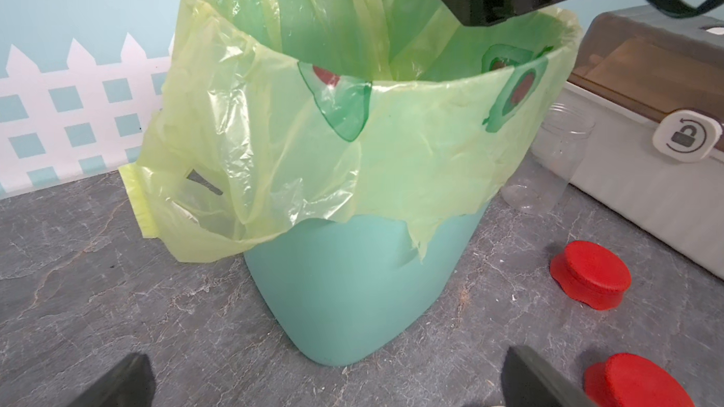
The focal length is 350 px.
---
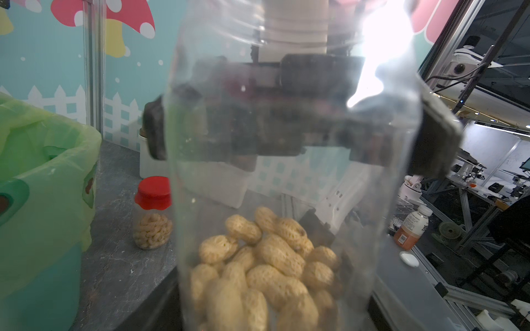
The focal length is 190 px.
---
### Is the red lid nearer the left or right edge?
Left.

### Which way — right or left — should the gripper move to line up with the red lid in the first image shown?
Right.

